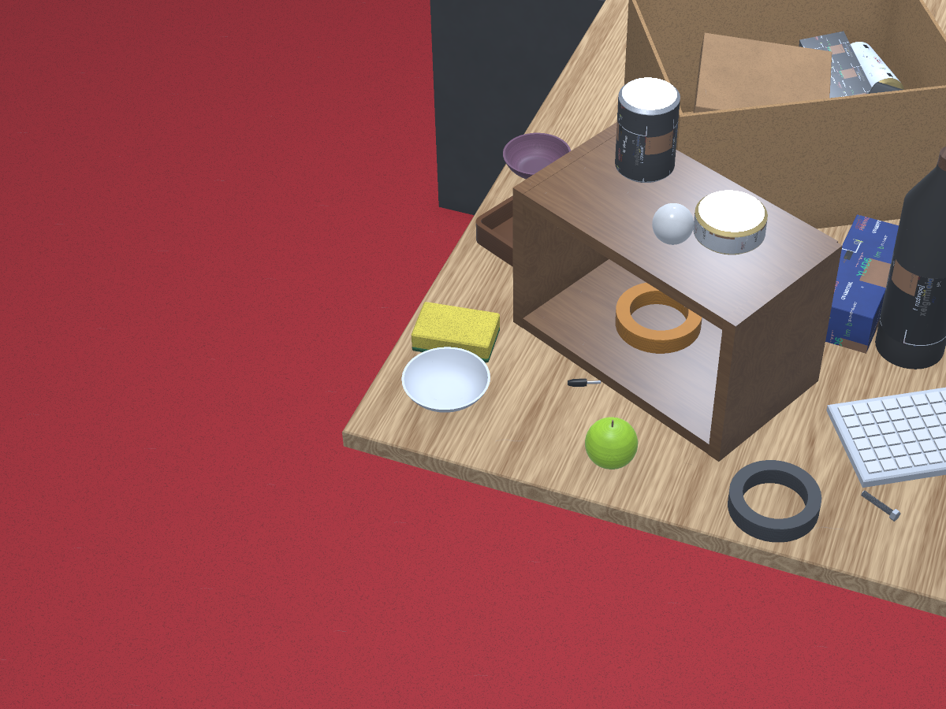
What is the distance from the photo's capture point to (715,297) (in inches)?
75.48

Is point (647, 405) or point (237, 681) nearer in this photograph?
point (647, 405)

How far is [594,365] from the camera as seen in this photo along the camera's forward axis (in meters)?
2.137

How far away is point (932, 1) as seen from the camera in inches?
108.46

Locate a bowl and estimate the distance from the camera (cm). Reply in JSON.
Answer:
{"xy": [445, 379], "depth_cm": 214.4}

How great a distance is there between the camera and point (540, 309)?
221.5 centimetres

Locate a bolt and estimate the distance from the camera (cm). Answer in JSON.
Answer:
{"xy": [881, 506], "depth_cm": 197.3}

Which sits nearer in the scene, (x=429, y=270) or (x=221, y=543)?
(x=221, y=543)

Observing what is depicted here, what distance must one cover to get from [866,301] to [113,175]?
2252 millimetres

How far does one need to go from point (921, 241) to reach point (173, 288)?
2011mm

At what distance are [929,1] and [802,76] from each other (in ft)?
1.849

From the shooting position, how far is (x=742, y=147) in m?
2.226

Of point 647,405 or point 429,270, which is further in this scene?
point 429,270

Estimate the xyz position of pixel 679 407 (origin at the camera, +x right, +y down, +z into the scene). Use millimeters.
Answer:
(255, 66, 2082)

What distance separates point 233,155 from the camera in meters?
3.968

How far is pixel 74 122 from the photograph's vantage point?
4074mm

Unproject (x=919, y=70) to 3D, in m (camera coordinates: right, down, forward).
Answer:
(0.635, -0.404, 2.390)

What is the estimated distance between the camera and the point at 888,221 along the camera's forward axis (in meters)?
2.356

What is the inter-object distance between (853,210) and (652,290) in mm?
343
